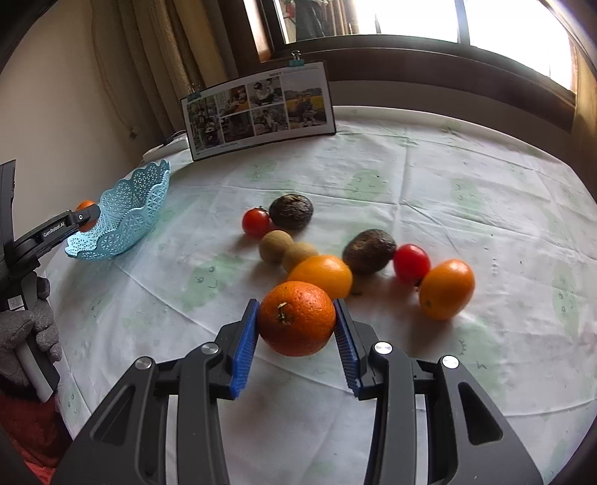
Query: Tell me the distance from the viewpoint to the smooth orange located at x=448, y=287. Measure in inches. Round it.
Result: about 4 in
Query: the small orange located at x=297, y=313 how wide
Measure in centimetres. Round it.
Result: about 4 cm
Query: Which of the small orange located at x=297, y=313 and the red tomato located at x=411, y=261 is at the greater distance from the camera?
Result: the red tomato
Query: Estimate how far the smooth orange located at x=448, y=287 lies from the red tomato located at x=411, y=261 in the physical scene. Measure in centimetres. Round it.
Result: about 3 cm
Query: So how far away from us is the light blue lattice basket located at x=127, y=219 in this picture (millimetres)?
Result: about 205 mm
